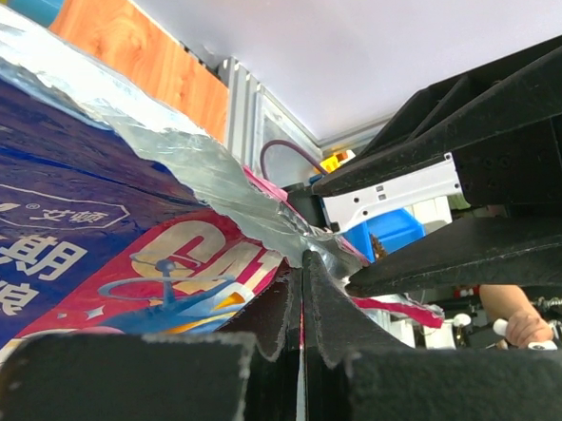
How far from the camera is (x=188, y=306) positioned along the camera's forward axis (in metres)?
0.17

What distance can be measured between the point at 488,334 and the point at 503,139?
100.6 centimetres

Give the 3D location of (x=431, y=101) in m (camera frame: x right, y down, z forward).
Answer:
(0.066, -0.048, 0.175)

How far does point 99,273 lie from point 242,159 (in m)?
0.50

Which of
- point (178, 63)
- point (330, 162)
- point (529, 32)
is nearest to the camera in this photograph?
point (178, 63)

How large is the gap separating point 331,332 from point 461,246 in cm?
9.6

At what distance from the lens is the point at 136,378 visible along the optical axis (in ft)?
0.11

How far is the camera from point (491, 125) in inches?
5.06

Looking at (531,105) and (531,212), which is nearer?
(531,105)

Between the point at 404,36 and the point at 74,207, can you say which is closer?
the point at 74,207

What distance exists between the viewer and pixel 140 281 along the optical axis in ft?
0.50

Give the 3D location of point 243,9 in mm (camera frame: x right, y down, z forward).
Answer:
(-55, -302, 615)

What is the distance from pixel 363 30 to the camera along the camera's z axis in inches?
25.54

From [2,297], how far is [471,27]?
0.72 m

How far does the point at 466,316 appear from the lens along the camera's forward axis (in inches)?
43.00

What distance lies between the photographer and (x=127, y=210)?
0.12 meters

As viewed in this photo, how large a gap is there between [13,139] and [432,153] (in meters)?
0.12

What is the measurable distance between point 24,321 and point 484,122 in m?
0.17

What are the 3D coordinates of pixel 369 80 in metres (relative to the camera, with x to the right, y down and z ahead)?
(0.163, -0.239, 0.744)

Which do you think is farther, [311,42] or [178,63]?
[311,42]

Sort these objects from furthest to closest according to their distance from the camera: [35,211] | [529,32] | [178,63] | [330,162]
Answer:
1. [330,162]
2. [529,32]
3. [178,63]
4. [35,211]

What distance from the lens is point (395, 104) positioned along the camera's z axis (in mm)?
799

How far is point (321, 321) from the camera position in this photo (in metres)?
0.08
